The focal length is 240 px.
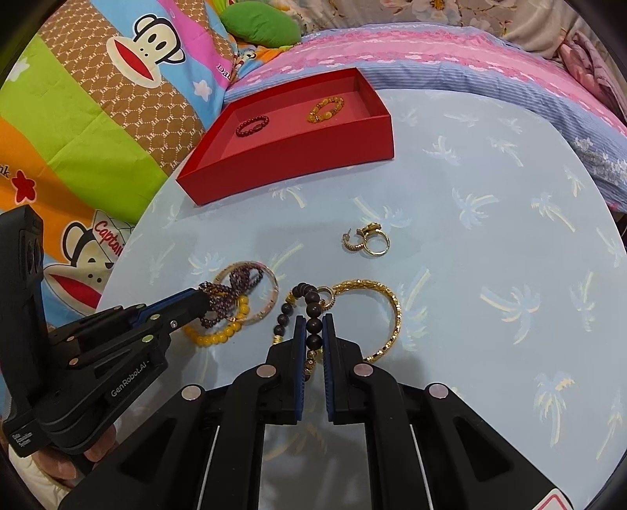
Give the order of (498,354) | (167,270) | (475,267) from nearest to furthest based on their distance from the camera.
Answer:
(498,354) < (475,267) < (167,270)

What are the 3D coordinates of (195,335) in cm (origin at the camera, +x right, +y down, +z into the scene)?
(-10.0, 6.0, 18.1)

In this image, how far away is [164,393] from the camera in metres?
0.16

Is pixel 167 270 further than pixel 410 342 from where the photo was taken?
Yes

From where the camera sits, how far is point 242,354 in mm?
164

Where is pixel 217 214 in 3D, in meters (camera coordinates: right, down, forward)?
(-0.110, -0.056, 0.255)

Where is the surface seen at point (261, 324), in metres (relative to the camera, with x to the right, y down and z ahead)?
(-0.039, 0.044, 0.172)

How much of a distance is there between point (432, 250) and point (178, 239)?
26.5 centimetres

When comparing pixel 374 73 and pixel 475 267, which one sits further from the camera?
pixel 374 73

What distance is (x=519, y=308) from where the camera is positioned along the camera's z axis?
120 millimetres

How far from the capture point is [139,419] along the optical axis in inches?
5.90

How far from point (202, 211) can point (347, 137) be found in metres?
0.19

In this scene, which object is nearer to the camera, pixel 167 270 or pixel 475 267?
pixel 475 267

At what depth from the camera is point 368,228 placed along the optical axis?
181 mm

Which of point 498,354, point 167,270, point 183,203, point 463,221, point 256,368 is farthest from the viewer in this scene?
point 183,203

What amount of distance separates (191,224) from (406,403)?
0.916ft

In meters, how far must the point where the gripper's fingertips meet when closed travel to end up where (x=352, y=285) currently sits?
0.05

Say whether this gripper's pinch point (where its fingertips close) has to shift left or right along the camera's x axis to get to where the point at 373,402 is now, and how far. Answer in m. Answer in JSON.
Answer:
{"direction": "right", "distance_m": 0.017}

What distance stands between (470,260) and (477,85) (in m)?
0.39

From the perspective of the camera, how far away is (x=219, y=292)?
18.3cm

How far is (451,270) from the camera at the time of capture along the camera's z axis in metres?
0.15

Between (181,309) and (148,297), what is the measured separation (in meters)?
0.13

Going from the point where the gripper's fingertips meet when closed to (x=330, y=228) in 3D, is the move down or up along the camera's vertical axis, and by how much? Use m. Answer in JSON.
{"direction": "up", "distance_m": 0.066}

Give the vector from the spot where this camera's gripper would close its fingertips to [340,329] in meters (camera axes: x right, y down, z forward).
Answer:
(0.016, 0.006, 0.025)

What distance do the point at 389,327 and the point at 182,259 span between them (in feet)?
0.70

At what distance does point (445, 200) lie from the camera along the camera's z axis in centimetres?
18.0

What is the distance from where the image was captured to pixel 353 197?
20.9 centimetres
